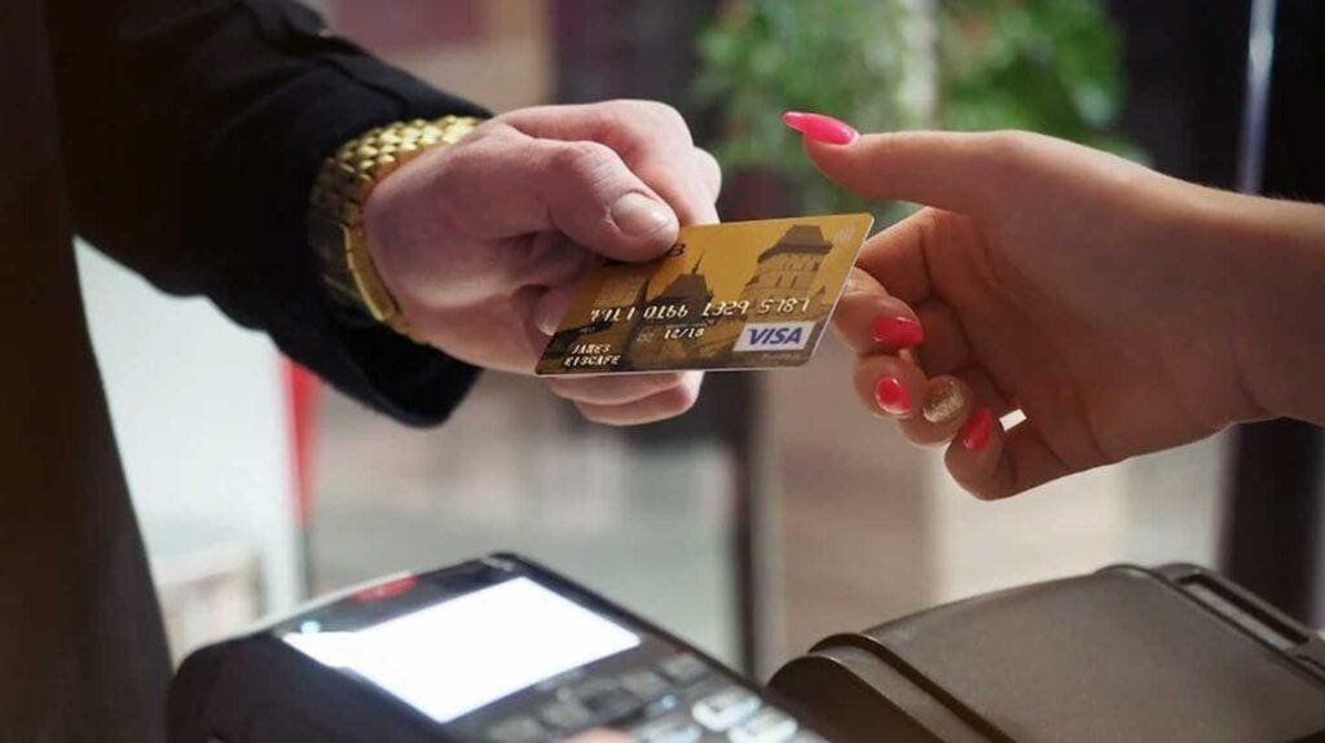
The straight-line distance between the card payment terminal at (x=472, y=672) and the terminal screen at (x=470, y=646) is 1.3 centimetres.
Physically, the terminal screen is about 7.4 centimetres in length.
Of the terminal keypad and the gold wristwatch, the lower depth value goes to the terminal keypad.
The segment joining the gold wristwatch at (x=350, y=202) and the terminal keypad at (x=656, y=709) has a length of 19.5 centimetres.
